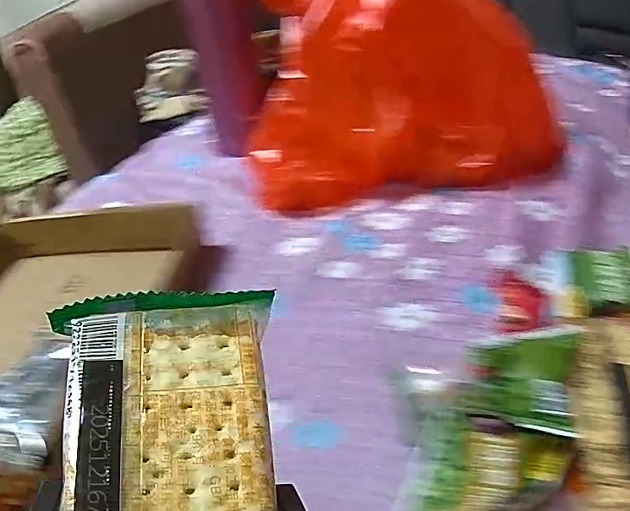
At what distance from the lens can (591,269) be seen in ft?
0.83

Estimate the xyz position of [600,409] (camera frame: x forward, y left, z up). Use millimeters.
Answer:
(195, -129, -56)

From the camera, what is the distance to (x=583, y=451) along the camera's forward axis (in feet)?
0.59

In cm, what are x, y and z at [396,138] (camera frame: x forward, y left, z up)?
(36.1, -6.0, 8.3)

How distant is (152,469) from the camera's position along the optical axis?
9.5 cm

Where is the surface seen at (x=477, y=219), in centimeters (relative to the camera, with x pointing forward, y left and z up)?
(34.4, -11.2, 2.8)

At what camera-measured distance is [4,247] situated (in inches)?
15.98

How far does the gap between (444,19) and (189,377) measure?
32.8 cm

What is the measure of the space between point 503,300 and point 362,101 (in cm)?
17.3

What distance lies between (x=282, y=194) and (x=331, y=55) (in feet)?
0.37

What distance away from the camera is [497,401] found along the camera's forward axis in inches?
7.73

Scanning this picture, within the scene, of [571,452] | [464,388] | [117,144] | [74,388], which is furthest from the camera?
[117,144]

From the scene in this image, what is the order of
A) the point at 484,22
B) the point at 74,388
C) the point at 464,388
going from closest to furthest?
1. the point at 74,388
2. the point at 464,388
3. the point at 484,22

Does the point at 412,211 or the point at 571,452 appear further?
the point at 412,211

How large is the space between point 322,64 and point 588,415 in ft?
0.90

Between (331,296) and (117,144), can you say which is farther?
(117,144)

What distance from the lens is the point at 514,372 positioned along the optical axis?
19.8 centimetres

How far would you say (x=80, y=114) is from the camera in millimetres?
1324

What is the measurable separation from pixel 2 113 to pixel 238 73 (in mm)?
3241

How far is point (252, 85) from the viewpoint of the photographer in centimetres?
47.0

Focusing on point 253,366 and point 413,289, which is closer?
point 253,366

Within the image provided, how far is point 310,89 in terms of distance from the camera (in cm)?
36.2

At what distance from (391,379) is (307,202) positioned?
17.6cm
